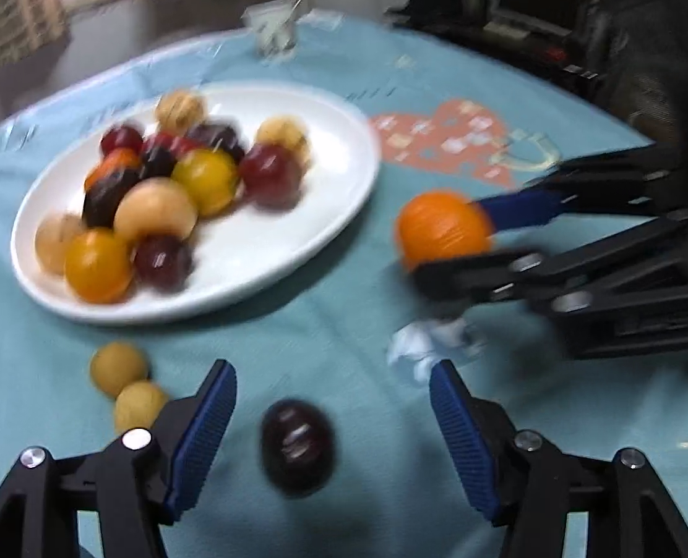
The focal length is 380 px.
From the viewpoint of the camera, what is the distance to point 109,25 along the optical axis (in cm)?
71.9

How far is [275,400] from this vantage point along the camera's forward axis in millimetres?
150

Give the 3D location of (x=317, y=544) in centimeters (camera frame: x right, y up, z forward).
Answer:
(-0.9, -9.4, 11.0)

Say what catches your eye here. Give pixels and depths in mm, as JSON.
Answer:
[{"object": "dark purple plum", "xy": [297, 445], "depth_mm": 115}]

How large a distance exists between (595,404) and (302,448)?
0.438 ft

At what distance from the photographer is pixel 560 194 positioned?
0.153 m

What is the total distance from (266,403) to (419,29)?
1.398 metres

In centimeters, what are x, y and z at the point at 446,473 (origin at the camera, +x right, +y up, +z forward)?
(4.0, -7.5, 12.9)

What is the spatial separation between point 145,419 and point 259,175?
13.9 centimetres

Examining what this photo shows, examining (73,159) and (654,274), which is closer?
(654,274)

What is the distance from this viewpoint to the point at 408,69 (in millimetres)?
402

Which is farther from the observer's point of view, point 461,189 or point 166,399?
point 461,189

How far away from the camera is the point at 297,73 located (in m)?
0.412

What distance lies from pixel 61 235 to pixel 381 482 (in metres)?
0.201

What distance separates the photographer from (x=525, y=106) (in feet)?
1.131

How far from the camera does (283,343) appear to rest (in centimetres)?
16.7

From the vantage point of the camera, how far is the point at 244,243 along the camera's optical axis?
20.7 centimetres

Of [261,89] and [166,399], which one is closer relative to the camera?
[166,399]
